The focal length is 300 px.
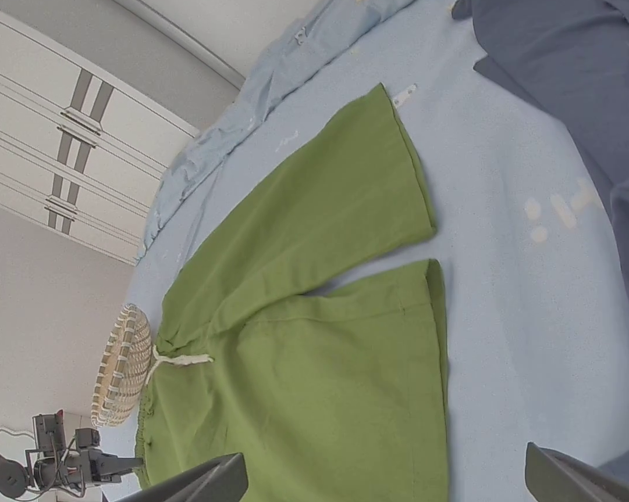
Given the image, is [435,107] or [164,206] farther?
[164,206]

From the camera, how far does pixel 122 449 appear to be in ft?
1.889

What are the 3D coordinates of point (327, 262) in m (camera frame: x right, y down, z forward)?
(0.010, 0.009, 0.243)

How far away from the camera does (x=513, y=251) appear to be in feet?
0.499

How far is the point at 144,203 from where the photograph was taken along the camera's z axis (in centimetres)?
183.3

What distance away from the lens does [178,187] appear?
1.000m

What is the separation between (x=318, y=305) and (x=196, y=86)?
5.471 ft

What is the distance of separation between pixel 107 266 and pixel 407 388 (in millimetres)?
2834

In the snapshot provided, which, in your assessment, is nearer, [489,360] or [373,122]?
[489,360]

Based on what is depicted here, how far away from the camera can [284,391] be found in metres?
0.222

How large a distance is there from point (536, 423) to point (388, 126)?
0.969 ft

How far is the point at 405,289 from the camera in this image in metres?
0.179

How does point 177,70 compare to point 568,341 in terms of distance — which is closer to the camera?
point 568,341

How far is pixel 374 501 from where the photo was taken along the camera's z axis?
0.440 feet

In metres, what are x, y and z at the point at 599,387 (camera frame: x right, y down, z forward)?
(0.126, 0.057, 0.087)

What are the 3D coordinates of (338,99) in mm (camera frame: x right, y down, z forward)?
(30, -235, 453)

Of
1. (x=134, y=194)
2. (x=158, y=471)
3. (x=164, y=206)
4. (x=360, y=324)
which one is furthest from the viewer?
(x=134, y=194)

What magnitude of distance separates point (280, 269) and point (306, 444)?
14.7 cm

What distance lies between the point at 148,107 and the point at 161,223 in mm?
608

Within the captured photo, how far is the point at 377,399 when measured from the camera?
0.539 ft

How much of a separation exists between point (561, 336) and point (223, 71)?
1.963m

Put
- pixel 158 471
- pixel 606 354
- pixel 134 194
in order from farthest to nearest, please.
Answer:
pixel 134 194
pixel 158 471
pixel 606 354

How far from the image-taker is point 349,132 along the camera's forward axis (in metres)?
0.356
